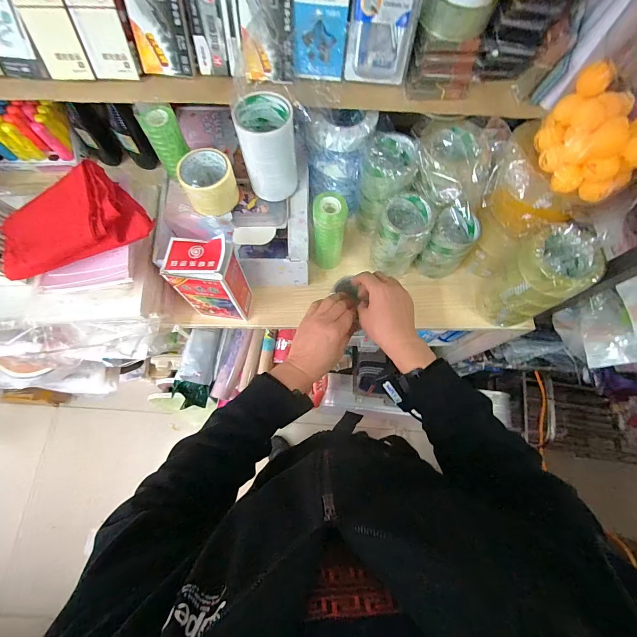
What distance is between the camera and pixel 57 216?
48.8cm

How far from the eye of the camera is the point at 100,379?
41.77 inches

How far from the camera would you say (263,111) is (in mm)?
517

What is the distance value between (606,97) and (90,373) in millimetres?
1369

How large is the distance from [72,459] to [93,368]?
87.8 centimetres

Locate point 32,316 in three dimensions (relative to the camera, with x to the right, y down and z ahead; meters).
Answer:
(-0.472, -0.003, 0.529)

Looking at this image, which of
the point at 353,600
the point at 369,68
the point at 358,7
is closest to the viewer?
the point at 353,600

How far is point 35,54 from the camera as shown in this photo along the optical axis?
510 millimetres

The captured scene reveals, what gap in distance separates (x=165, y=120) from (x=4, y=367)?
975 mm

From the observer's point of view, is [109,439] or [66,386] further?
[109,439]

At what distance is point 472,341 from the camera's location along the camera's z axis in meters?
0.864

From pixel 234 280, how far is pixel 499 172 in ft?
1.595

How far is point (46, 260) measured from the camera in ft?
1.537

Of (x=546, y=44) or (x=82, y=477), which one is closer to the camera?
(x=546, y=44)

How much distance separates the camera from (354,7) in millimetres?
475

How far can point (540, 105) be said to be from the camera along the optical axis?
1.832ft

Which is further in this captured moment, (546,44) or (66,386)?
(66,386)

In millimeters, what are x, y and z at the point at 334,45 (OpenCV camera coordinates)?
(25, -433, 508)

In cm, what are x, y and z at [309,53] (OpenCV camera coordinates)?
(-1.5, -42.3, 51.0)

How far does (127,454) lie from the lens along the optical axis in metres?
1.640

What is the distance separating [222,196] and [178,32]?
0.245 metres

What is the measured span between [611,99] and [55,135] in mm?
991

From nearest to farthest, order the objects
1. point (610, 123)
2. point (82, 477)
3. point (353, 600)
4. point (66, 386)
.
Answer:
point (353, 600) < point (610, 123) < point (66, 386) < point (82, 477)
